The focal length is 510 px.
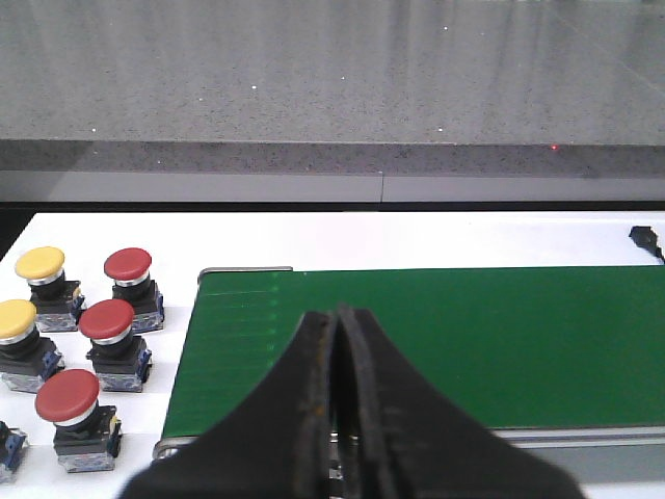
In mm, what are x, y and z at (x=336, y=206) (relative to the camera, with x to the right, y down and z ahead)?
(3, -27, 631)

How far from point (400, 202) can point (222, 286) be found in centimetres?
28.2

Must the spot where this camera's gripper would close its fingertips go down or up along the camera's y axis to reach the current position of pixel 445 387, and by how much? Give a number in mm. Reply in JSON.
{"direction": "down", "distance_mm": 74}

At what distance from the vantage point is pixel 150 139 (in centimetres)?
56.3

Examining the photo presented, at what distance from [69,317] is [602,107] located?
643 mm

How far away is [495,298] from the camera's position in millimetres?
415

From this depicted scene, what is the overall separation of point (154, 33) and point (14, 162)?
14.62 inches

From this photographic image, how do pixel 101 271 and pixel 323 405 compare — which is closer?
pixel 323 405

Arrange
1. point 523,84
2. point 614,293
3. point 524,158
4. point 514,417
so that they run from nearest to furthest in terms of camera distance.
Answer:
point 514,417, point 614,293, point 524,158, point 523,84

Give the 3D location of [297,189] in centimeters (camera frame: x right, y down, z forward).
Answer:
(-4.3, -4.6, 61.4)

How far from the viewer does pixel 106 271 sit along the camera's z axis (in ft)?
1.40

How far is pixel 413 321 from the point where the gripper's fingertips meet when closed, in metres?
0.29

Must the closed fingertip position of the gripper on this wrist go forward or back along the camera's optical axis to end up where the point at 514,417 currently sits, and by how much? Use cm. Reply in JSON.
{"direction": "forward", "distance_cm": 21.4}

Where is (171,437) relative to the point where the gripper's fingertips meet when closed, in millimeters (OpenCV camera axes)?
(-98, 94, 199)

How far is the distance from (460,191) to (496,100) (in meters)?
0.14

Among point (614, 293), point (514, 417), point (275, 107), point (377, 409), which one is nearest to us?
point (377, 409)

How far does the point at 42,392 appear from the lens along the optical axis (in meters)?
0.33

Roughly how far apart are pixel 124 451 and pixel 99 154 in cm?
32.9

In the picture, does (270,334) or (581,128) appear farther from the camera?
(581,128)

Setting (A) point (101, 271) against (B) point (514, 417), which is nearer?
(B) point (514, 417)

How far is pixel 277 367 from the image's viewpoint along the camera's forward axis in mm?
84

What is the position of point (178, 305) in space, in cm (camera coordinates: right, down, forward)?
(-15.0, 7.4, 49.8)

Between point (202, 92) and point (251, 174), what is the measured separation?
0.510 ft

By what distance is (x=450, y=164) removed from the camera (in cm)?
59.0

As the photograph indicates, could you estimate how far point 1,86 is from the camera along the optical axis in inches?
26.26

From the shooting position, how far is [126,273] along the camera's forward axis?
0.42 metres

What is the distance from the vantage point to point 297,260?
21.78 inches
